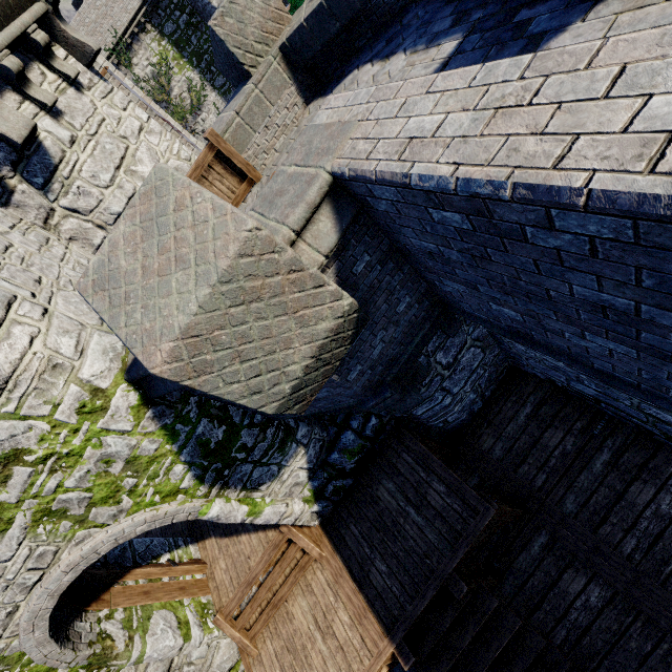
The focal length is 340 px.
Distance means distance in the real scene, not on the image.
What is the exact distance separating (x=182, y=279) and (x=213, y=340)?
1.66ft

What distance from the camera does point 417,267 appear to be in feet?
13.2

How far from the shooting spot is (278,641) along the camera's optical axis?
6828mm

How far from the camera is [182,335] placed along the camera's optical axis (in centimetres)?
243

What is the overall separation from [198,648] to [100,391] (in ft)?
21.1

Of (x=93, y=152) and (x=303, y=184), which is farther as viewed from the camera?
(x=93, y=152)

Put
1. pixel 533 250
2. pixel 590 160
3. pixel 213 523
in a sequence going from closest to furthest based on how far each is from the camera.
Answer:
pixel 590 160
pixel 533 250
pixel 213 523

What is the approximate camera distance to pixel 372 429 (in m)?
6.97

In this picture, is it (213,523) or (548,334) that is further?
(213,523)

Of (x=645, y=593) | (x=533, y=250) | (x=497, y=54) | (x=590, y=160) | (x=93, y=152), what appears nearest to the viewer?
(x=590, y=160)

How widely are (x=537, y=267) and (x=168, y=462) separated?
5.22m

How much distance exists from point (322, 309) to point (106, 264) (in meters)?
1.88

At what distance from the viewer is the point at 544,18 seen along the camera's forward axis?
359cm

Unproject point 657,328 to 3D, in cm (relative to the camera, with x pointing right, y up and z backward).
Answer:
(193, 5, -202)

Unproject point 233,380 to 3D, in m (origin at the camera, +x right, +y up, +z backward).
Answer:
(-0.86, -0.38, -2.82)

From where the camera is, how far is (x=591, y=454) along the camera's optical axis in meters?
6.55

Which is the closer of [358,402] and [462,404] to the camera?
[358,402]

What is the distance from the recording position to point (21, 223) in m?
6.18

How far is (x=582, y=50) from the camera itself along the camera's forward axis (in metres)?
1.82

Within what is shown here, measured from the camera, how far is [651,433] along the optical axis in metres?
5.95

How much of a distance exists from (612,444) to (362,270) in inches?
248

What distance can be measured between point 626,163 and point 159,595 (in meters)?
9.66

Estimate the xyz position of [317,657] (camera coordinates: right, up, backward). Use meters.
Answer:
(-0.34, -5.96, -6.22)
